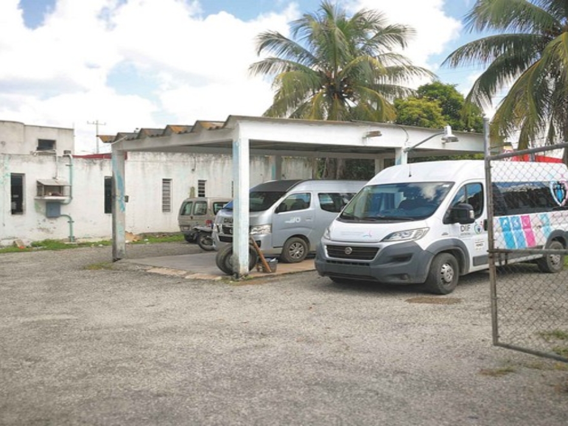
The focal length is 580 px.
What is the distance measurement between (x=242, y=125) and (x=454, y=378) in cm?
738

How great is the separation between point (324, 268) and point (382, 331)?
2.88m

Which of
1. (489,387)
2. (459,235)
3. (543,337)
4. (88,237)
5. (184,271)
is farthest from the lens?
(88,237)

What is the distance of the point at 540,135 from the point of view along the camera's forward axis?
16270 millimetres

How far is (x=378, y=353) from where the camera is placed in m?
5.89

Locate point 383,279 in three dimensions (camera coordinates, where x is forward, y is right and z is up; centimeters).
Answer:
(887, 153, -101)

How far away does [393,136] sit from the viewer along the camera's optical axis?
13575 millimetres

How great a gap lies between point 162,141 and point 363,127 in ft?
15.2

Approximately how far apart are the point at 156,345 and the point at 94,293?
4308mm

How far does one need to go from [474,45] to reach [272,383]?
14.5 m

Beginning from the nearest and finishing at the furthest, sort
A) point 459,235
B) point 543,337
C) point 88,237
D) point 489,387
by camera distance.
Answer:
point 489,387, point 543,337, point 459,235, point 88,237

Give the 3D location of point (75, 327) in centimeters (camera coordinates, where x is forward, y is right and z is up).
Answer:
(751, -263, -145)

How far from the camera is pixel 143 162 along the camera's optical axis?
2303 cm

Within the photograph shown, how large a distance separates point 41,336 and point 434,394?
475 cm

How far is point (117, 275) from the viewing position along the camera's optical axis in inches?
497

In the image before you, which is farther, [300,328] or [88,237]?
[88,237]

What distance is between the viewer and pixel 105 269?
13.7 meters

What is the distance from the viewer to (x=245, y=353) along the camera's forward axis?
6065mm

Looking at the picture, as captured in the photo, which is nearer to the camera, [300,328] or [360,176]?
[300,328]

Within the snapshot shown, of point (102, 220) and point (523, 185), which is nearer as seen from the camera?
point (523, 185)

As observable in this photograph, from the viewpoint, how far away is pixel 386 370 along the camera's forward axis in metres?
5.33

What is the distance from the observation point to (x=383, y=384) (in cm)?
493

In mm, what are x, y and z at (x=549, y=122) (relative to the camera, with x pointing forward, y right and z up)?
(16427, 7595, 2588)
